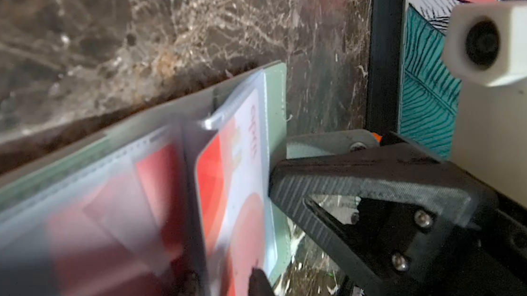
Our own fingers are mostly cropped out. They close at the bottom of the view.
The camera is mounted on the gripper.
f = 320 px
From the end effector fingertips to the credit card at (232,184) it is three centimetres.
